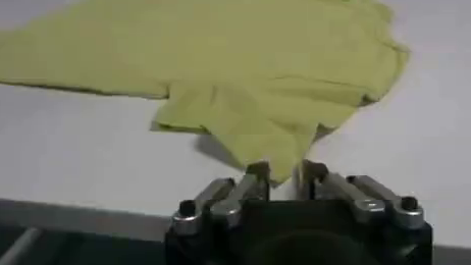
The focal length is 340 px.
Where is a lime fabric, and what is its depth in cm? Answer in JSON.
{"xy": [267, 56], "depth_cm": 38.4}
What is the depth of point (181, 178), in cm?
22.6
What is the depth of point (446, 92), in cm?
32.4
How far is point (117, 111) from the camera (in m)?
0.293
